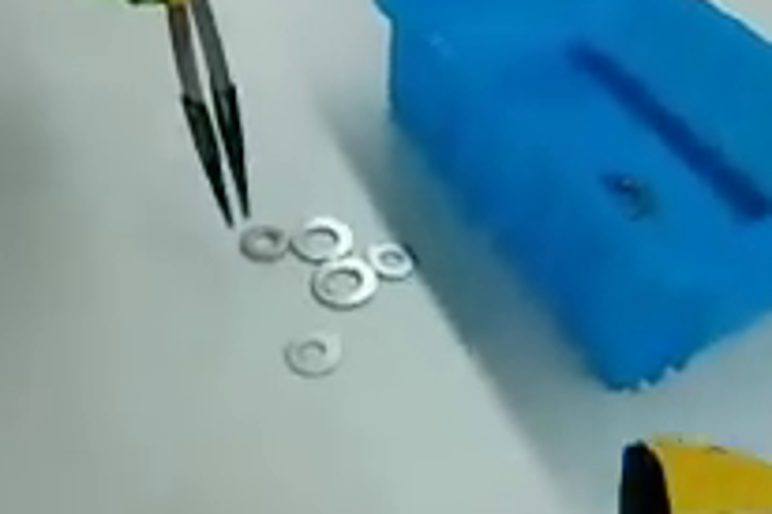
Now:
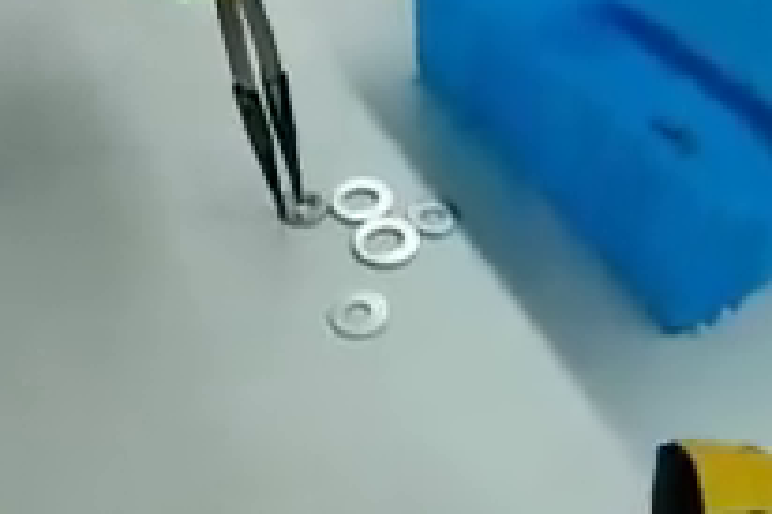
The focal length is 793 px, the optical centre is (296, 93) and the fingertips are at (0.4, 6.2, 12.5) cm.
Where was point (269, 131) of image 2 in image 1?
[216, 144]
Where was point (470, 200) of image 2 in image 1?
[428, 246]
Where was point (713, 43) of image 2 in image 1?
[684, 100]
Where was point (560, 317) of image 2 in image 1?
[508, 366]
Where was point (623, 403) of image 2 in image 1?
[565, 454]
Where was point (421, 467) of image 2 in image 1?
[367, 506]
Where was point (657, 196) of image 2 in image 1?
[609, 257]
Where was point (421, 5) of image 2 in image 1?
[396, 50]
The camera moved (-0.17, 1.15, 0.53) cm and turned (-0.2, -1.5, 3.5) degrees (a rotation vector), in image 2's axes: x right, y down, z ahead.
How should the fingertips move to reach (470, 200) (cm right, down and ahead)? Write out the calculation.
In image 1: (428, 246)
Lens distortion: small
Without the rotation = (428, 246) rotated by (0.2, 1.5, -3.5) degrees = (458, 235)
Parallax in y = 235 - 200 = 35 px
Pixels from centre = 235 - 93 = 142 px
Depth = (focal length * move down - pixels from centre * move ahead) / parallax = (793 * 1.15 - 142 * 0.53) / 35 = (911.95 - 75.26) / 35 = 836.69 / 35 = 23.9 cm
Right of the camera: about 5.4 cm
Down from the camera: about 3.3 cm
Offset = (right, down, depth) - fingertips = (5.4, 3.3, 23.9) - (0.4, 6.2, 12.5) = (5.0, -2.9, 11.4) cm
Between the fingers? no
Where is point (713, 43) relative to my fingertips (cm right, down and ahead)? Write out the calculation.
In image 1: (684, 100)
Lens distortion: too large to triangulate
Estimated depth: about 27.9 cm
Right of the camera: about 16.3 cm
Down from the camera: about -2.0 cm
Offset = (right, down, depth) - fingertips = (16.3, -2.0, 27.9) - (0.4, 6.2, 12.5) = (15.9, -8.2, 15.4) cm
Between the fingers? no
